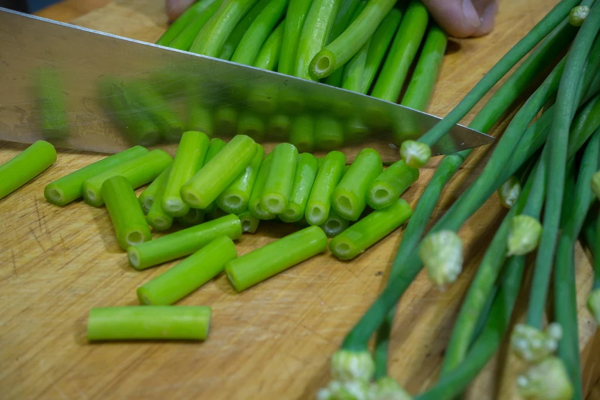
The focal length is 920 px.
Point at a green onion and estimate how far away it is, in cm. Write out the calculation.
Location: (149, 322)
Endpoints: (88, 324), (210, 321)
Size in pixels = sqrt((210 - 88)^2 + (324 - 321)^2) = 122 px
True size ≈ 3.5 cm
Distance = focal length * true size / size in pixels = 920 * 3.5 / 122 = 26.4 cm
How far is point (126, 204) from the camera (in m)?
0.30
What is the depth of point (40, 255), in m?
0.30
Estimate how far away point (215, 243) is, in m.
0.29
